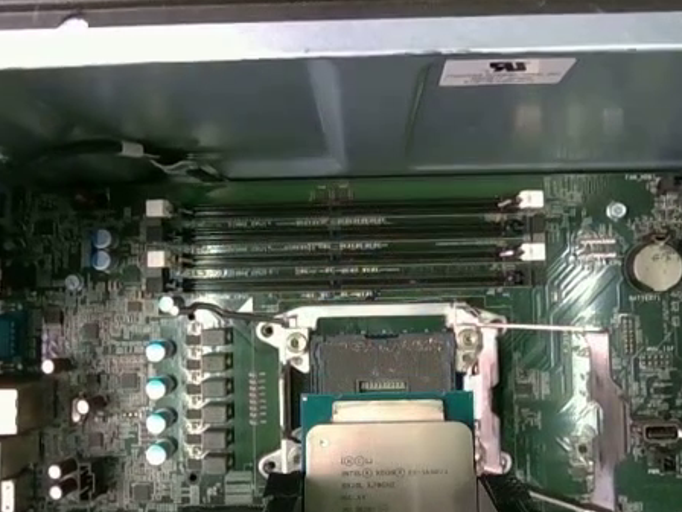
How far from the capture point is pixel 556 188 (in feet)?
0.819

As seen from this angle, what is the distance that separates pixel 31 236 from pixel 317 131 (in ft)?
0.475

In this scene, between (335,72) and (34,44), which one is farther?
(335,72)

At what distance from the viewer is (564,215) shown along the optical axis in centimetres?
24.9

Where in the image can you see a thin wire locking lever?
(533, 328)

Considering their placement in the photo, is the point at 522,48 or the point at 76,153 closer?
the point at 522,48

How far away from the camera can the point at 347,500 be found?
14.2 centimetres

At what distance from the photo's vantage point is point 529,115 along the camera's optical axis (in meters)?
0.177

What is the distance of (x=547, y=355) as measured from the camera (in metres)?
0.246

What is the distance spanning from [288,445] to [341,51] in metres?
0.179

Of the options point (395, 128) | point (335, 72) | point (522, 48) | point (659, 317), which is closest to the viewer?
point (522, 48)

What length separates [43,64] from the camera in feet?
0.354

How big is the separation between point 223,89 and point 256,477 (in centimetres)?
16.3

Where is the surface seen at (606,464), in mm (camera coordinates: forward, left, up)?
(242, -109, -85)

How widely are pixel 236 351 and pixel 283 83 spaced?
0.135m

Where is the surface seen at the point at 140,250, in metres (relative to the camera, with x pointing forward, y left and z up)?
(0.256, 0.084, 0.002)

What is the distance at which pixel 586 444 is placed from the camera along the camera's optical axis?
9.55 inches

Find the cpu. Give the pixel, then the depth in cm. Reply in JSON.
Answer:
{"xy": [387, 509], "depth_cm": 14.1}

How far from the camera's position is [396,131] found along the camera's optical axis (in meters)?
0.191
